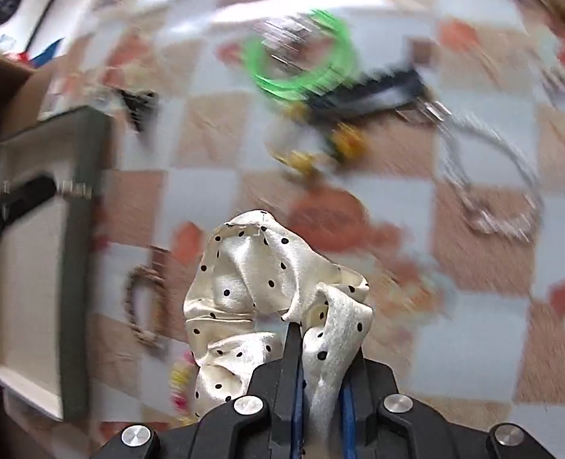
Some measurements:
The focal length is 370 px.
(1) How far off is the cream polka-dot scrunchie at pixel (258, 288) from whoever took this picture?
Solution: 0.122 metres
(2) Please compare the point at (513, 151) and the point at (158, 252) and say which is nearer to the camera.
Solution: the point at (513, 151)
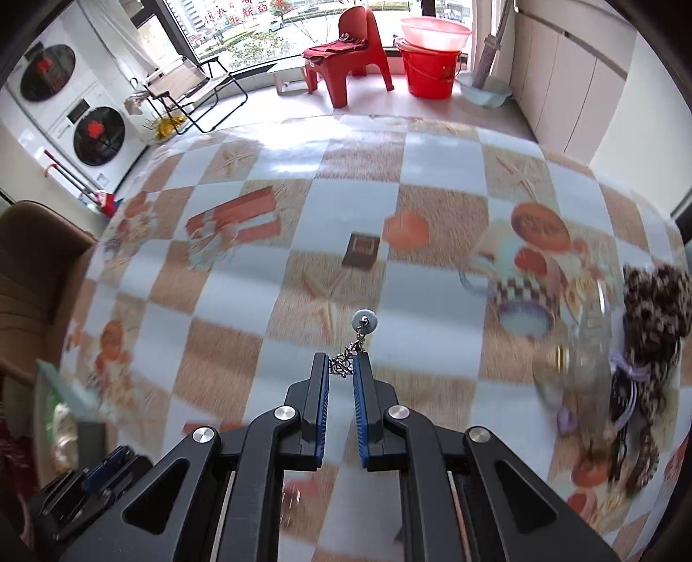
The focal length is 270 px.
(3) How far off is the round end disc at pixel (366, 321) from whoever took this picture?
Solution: 0.127 metres
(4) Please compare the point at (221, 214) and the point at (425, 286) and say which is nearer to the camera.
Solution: the point at (425, 286)
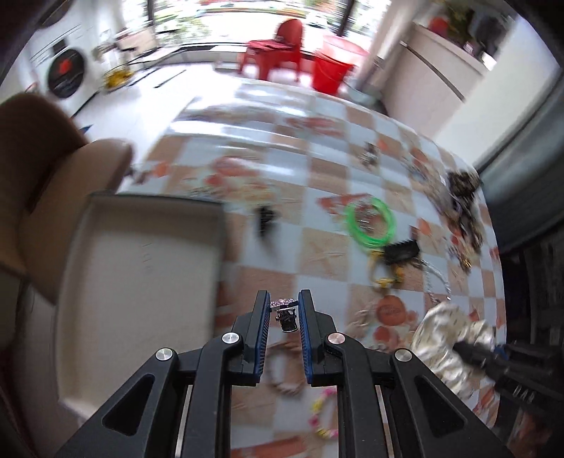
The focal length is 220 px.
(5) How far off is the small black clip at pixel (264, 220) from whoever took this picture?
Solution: 0.259 metres
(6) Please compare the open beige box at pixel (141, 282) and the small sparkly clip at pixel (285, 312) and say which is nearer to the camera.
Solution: the small sparkly clip
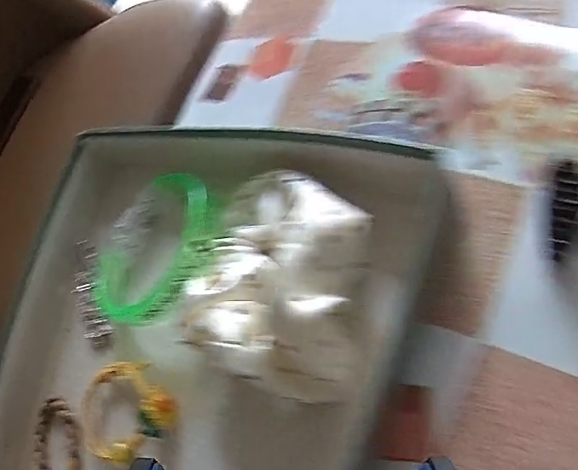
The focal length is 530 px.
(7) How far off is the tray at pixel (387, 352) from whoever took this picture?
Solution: 0.160 metres
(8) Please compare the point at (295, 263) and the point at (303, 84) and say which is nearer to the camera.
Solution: the point at (295, 263)
